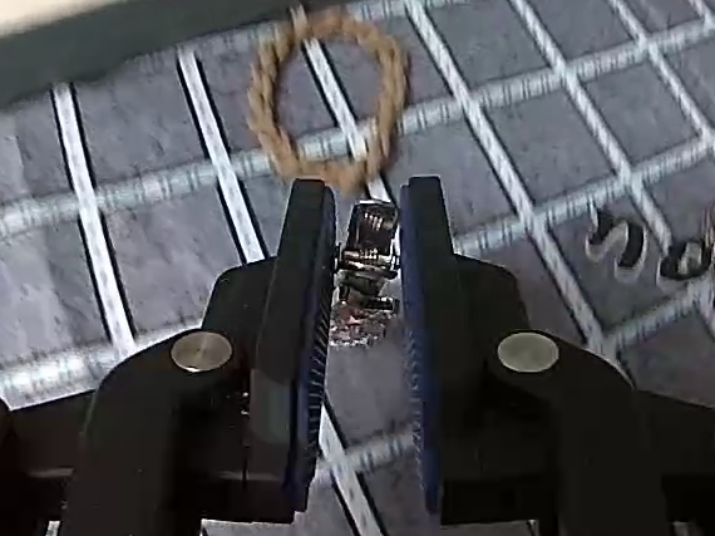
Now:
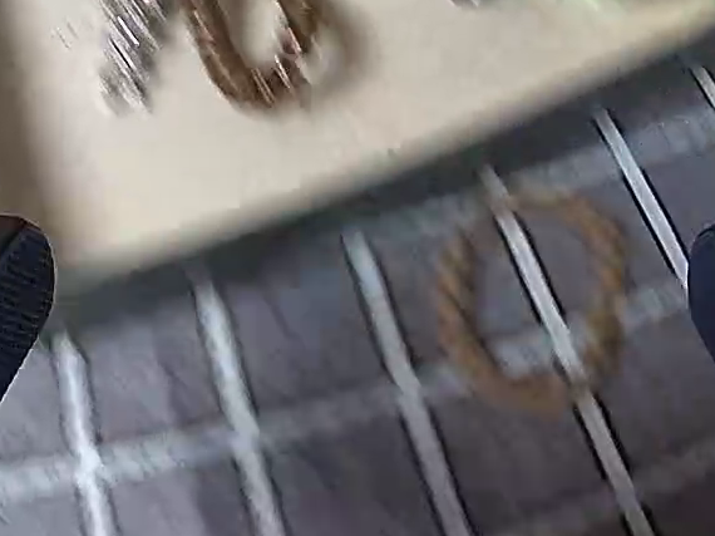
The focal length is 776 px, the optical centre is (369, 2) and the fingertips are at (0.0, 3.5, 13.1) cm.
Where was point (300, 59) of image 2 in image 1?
out of view
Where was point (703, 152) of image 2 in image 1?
[478, 2]
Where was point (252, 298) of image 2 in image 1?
[99, 97]
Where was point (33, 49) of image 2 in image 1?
out of view
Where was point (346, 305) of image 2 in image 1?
[176, 104]
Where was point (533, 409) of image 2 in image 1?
[328, 184]
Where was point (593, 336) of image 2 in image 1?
[380, 133]
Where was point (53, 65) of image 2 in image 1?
out of view
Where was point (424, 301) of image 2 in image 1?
[240, 102]
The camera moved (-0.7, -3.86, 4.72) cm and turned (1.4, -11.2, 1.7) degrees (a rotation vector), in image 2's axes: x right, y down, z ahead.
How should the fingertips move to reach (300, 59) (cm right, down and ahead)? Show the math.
In image 1: out of view, so can't triangulate
Estimated depth ~ 21.4 cm
Right of the camera = (x - centre x) * depth / focal length = (300 - 369) * 21.4 / 776 = -1.9 cm
Down from the camera = (y - centre y) * depth / focal length = (59 - 2) * 21.4 / 776 = 1.6 cm
Offset = (right, down, depth) - fingertips = (-1.9, 1.6, 21.4) - (0.0, 3.5, 13.1) = (-1.9, -1.9, 8.3) cm
Would closing now pinch that exact spot? no
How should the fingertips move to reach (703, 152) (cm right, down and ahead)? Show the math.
In image 1: (478, 2)
Lens distortion: too large to triangulate
Estimated depth ~ 20.9 cm
Right of the camera ~ 9.8 cm
Down from the camera ~ 4.4 cm
Offset = (right, down, depth) - fingertips = (9.8, 4.4, 20.9) - (0.0, 3.5, 13.1) = (9.8, 0.9, 7.8) cm
Would closing now pinch that exact spot? no
